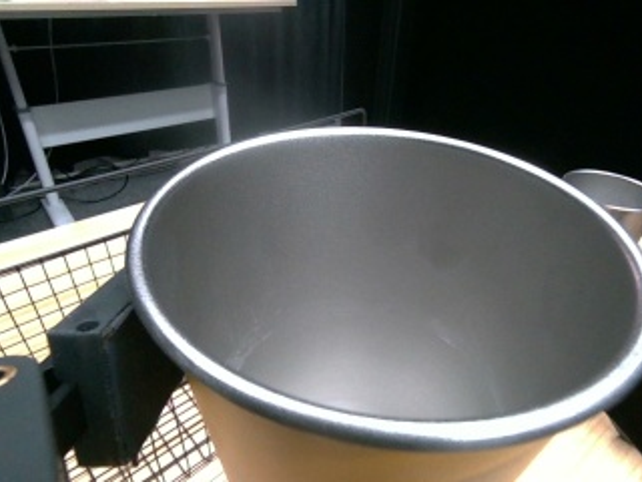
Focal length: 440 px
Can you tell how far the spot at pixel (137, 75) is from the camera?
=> 1.84 metres
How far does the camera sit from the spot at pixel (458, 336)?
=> 0.11 metres
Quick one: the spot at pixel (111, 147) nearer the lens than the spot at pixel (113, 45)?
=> no
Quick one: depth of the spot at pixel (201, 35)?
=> 1.89 metres
